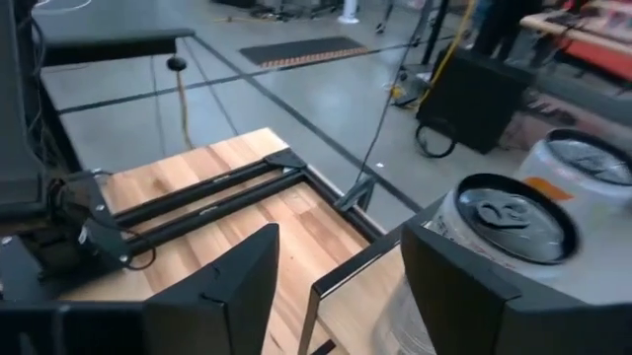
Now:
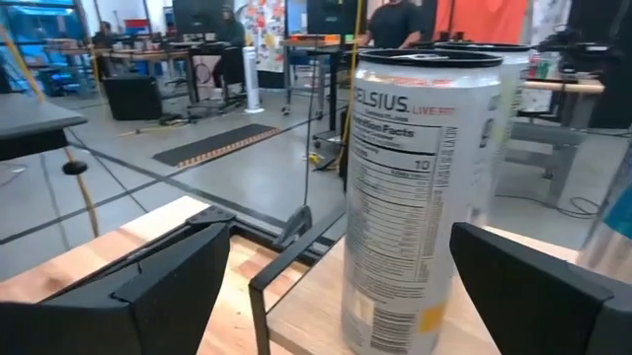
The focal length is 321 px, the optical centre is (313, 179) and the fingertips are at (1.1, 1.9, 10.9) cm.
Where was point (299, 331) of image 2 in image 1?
[338, 324]
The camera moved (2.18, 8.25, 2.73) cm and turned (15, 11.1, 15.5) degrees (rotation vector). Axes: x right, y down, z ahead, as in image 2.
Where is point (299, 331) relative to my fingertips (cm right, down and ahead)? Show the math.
In image 1: (338, 324)
Lens distortion: small
Without the rotation = (338, 324) rotated by (-15, -11.1, -15.5) degrees = (332, 433)
Shift in y = 433 − 331 = 102 px
Pixels from centre = 433 − 179 = 254 px
Depth = (focal length × move down − pixels from centre × move ahead) / shift = (321 × 8.25 − 254 × 2.73) / 102 = (2648.25 − 693.42) / 102 = 1954.83 / 102 = 19.2 cm
Right of the camera = (x − centre x) × depth / focal length = (299 − 313) × 19.2 / 321 = -0.8 cm
Down from the camera = (y − centre y) × depth / focal length = (331 − 179) × 19.2 / 321 = 9.1 cm
Offset = (right, down, depth) − fingertips = (-0.8, 9.1, 19.2) − (1.1, 1.9, 10.9) = (-1.9, 7.2, 8.3) cm
Would the fingertips close on that exact spot? no
